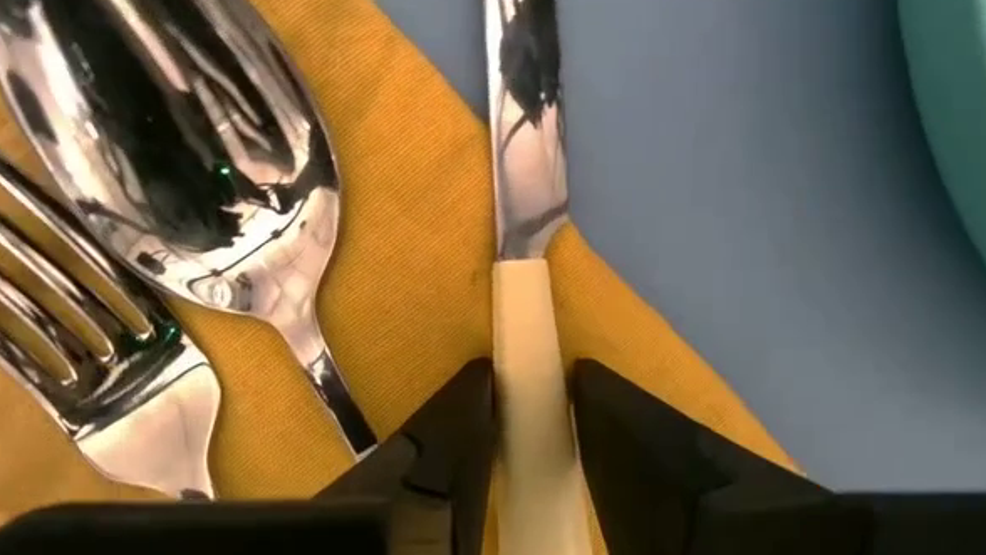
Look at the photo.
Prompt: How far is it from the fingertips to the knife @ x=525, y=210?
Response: ~1.4 in

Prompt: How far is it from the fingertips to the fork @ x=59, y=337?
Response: ~3.2 in

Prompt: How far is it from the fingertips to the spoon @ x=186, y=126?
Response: ~2.9 in

